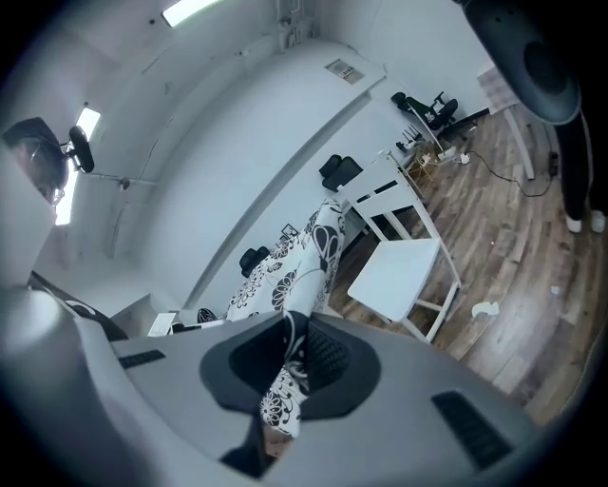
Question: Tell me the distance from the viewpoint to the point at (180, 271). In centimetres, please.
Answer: 120.0 cm

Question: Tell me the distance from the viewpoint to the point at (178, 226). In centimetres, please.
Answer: 114.0 cm

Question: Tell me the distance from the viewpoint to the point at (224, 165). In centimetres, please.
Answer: 121.7 cm

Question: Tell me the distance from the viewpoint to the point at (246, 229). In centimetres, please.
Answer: 138.7 cm

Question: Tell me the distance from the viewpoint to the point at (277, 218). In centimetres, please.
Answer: 148.0 cm

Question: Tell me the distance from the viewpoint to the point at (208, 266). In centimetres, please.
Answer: 130.5 cm

